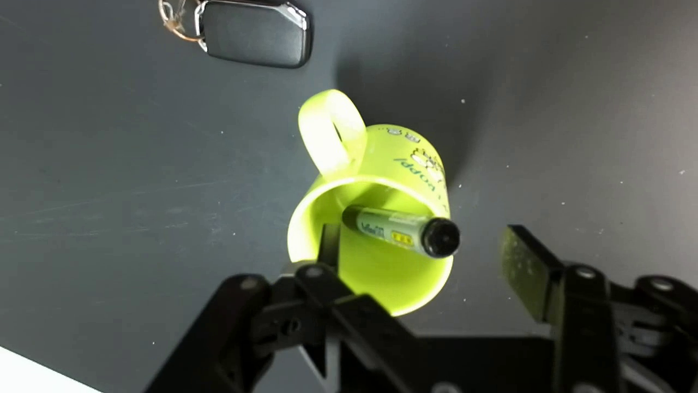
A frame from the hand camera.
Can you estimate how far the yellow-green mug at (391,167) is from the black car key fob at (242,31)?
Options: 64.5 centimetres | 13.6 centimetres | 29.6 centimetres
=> 13.6 centimetres
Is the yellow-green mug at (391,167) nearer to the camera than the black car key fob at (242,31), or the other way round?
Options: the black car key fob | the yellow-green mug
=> the yellow-green mug
